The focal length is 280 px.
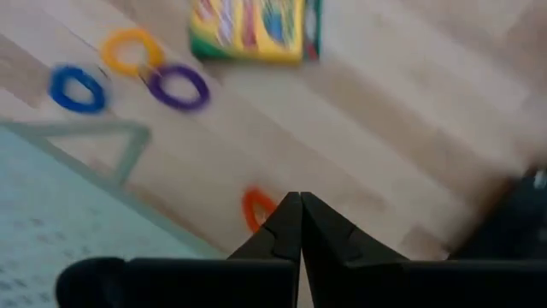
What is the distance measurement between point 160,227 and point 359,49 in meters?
0.27

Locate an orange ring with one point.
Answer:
[256, 208]

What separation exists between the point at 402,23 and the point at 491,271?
0.876ft

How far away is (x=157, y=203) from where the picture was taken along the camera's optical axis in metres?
0.29

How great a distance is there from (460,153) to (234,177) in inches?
8.60

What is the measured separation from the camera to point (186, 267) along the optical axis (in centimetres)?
3.5

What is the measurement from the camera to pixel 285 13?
0.751 ft

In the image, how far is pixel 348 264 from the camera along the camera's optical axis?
0.06 m

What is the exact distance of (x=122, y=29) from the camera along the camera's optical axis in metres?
0.27

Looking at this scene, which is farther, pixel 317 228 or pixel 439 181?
pixel 439 181

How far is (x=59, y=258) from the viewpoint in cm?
30.8

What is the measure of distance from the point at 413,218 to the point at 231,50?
0.23m

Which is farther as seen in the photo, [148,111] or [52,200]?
[52,200]

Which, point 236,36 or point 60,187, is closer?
point 236,36

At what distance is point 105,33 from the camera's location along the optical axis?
0.27 metres

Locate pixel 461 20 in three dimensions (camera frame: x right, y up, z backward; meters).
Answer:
(0.167, 0.120, -0.244)

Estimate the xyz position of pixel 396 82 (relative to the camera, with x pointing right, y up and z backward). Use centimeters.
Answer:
(11.3, 6.7, -25.6)

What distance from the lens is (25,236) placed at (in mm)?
307
